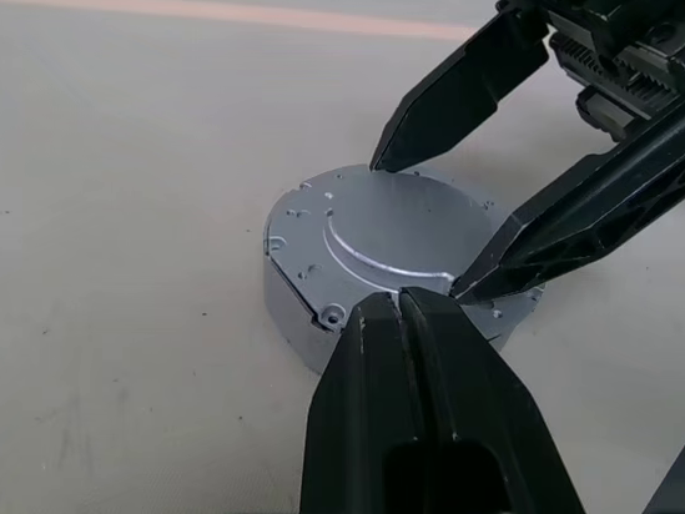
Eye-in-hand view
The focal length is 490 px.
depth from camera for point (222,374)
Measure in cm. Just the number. 14.9
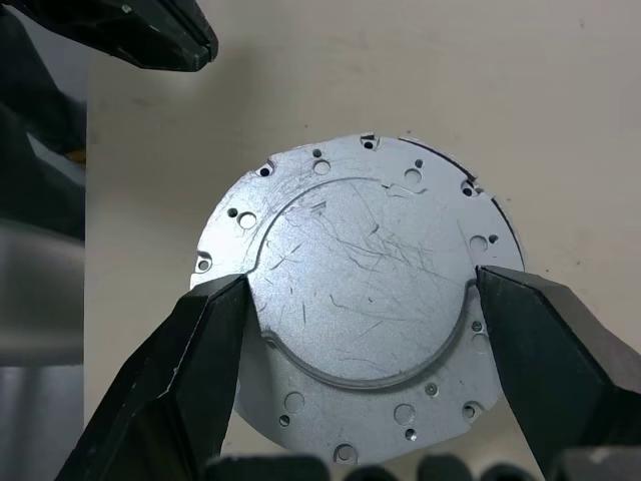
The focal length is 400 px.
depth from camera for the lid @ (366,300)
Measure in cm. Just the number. 9.5
